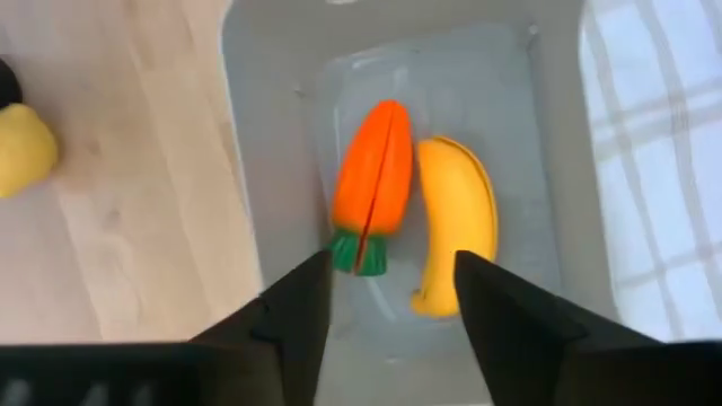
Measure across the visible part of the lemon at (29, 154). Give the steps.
Real span ≈ 5.1 cm
Edges: (29, 107), (29, 185)
Span in the image = 185 - 107 = 78 px
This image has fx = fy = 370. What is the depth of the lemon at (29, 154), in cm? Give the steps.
Depth = focal length × real span / span in the image = 370 × 5.1 / 78 = 24.2 cm
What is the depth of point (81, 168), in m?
0.253
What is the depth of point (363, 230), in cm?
17.9
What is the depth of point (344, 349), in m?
0.219
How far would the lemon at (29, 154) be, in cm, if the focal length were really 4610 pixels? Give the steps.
Depth = focal length × real span / span in the image = 4610 × 5.1 / 78 = 301.4 cm
